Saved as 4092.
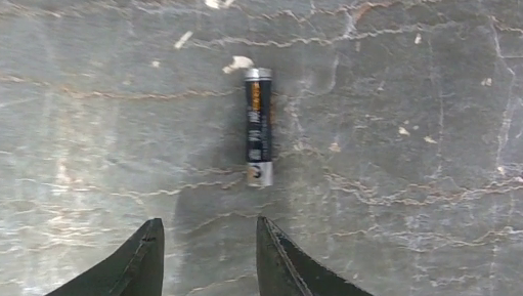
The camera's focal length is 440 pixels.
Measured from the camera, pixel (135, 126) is 0.162 m away.
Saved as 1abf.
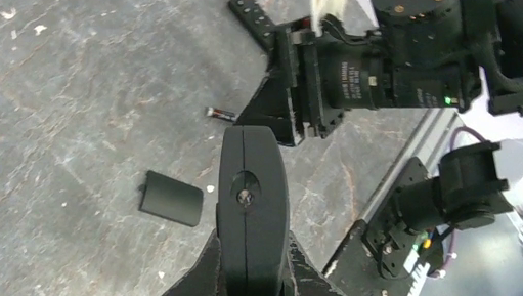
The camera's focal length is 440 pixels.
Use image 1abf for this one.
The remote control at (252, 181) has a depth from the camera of 0.089 m.
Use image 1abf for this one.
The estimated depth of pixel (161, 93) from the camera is 0.435 m.
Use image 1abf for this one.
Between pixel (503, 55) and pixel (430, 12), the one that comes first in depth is pixel (430, 12).
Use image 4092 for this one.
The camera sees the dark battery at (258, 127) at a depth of 0.159 m.
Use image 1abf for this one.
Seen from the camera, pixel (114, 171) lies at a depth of 0.376 m.
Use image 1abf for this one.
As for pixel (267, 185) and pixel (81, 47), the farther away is pixel (81, 47).
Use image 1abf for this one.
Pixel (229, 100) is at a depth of 0.487 m.
